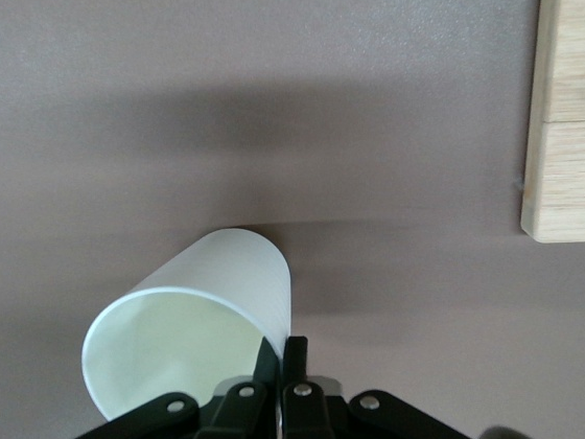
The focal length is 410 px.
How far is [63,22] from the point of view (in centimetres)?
18.4

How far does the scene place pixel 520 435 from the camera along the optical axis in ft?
0.769

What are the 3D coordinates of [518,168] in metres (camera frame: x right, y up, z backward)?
(0.105, 0.024, -0.182)

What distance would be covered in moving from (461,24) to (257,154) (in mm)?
106

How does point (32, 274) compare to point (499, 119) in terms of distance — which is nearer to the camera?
point (499, 119)

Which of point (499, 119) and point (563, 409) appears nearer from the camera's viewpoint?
point (499, 119)

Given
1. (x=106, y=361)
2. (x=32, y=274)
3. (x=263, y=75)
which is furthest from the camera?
(x=32, y=274)

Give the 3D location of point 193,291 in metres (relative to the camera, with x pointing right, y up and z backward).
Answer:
(-0.033, -0.024, -0.138)

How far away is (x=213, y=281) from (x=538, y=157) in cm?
14.6

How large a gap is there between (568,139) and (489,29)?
5.7 cm

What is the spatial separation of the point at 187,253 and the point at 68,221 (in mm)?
84

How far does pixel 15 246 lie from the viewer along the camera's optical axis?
229 mm

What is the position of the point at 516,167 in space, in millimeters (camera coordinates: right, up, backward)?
(104, 24, -182)

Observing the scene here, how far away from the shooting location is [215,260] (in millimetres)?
166

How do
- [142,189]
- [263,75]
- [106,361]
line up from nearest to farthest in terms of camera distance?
[106,361] < [263,75] < [142,189]

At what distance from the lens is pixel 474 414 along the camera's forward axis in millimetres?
234

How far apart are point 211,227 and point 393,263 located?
95 mm

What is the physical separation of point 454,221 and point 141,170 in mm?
157

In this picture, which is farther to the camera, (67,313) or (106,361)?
(67,313)

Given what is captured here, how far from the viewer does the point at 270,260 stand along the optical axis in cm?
19.1

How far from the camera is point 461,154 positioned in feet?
0.600

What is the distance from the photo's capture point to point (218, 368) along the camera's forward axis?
195mm

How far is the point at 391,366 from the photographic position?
0.228 meters
